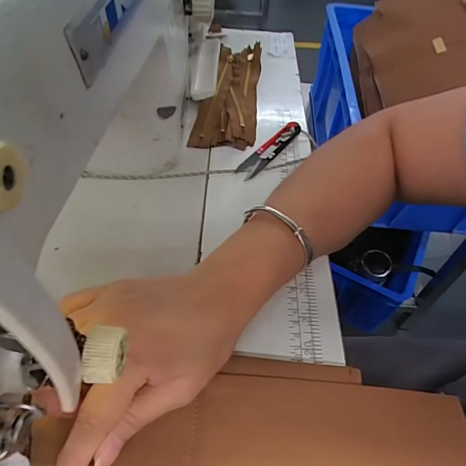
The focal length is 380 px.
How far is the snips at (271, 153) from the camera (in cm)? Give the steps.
Edge pixels: (236, 173), (296, 122)
True span ≈ 8.6 cm
Apparent span = √((296 − 236)² + (173 − 122)²) = 79 px
Distance = focal length × true span ÷ apparent span = 380 × 8.6 ÷ 79 = 41.4 cm
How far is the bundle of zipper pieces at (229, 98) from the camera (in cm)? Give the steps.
Edge pixels: (223, 44), (214, 147)
True span ≈ 13.1 cm
Apparent span = √((223 − 214)² + (147 − 44)²) = 103 px
Distance = focal length × true span ÷ apparent span = 380 × 13.1 ÷ 103 = 48.3 cm
